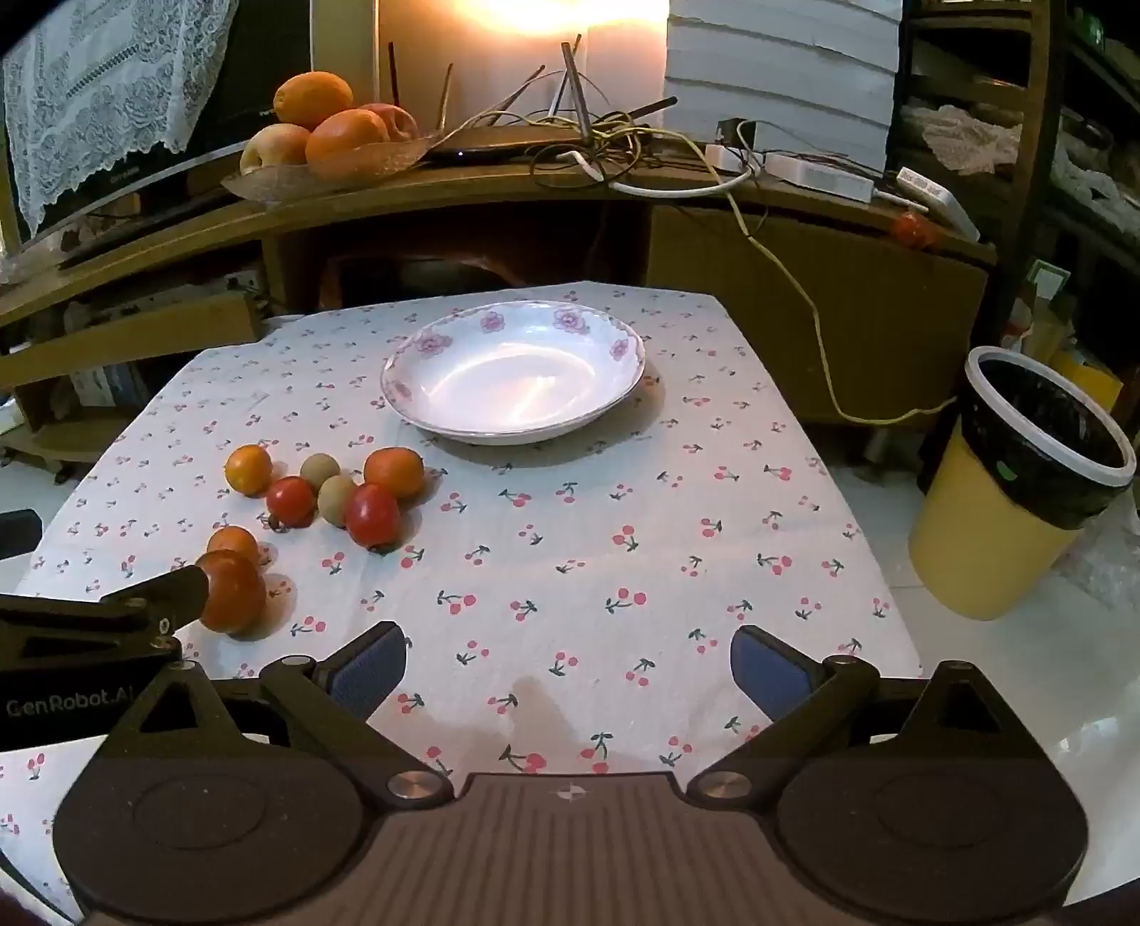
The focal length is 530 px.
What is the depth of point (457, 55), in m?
0.60
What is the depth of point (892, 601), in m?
0.23
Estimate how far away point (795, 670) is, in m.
0.10
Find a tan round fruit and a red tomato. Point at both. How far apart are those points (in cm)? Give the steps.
Tan round fruit: at (338, 490), depth: about 26.9 cm
Red tomato: at (370, 512), depth: about 25.7 cm
Offset across the image: about 2.7 cm
Depth offset = 26.9 - 25.7 = 1.2 cm
Straight-line distance = sqrt(offset across the image^2 + depth offset^2) = sqrt(2.7^2 + 1.2^2) = 3.0 cm
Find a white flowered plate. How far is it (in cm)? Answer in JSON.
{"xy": [504, 371], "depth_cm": 38.4}
